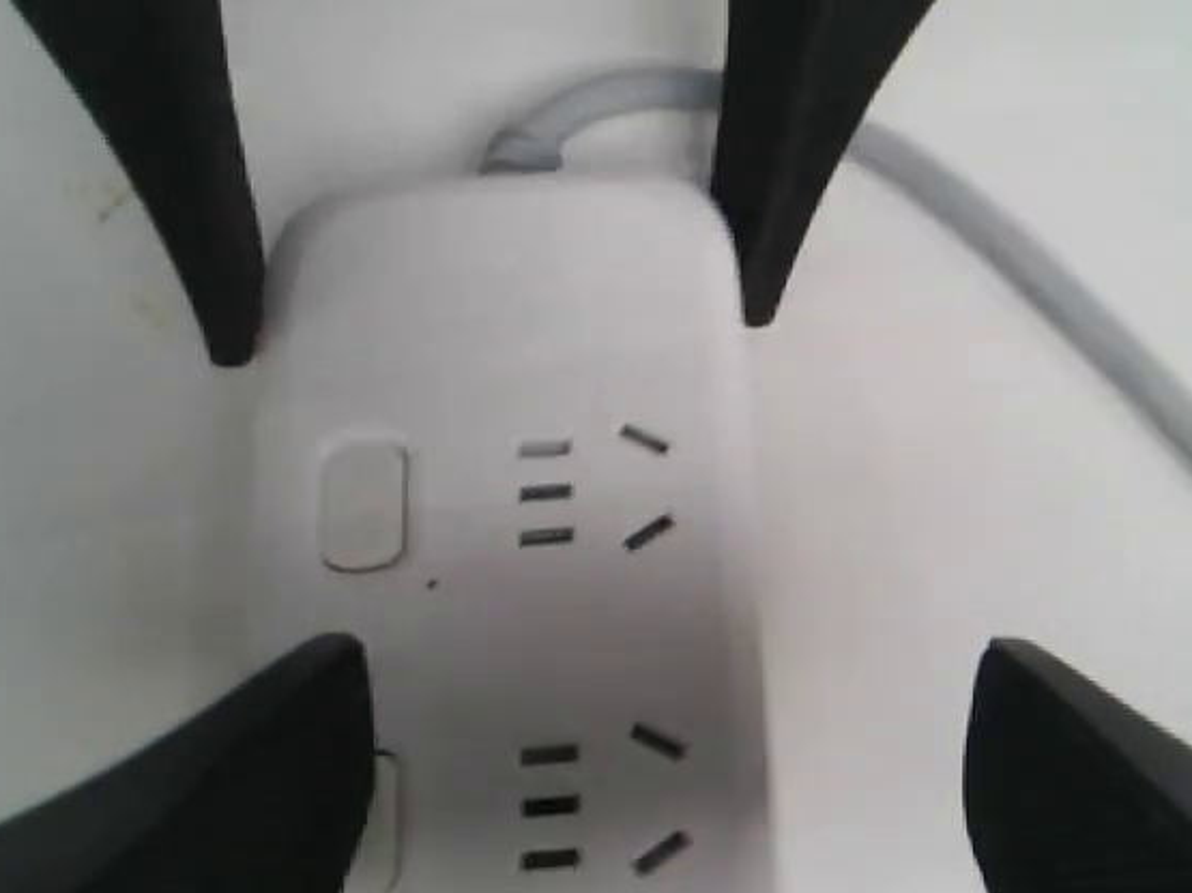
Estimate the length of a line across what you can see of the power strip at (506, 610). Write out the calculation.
Physical size: about 6.8 cm
Opposite edges: (253, 625), (753, 597)
Apparent size = sqrt((753 - 253)^2 + (625 - 597)^2) = 501 px
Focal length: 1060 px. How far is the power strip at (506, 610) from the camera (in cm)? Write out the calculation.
Depth = focal length * physical size / apparent size = 1060 * 6.8 / 501 = 14.4 cm
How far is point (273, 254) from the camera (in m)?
0.156
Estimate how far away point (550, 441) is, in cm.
15.0
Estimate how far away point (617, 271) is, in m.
0.157
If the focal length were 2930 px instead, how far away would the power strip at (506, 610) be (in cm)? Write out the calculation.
Depth = focal length * physical size / apparent size = 2930 * 6.8 / 501 = 39.8 cm
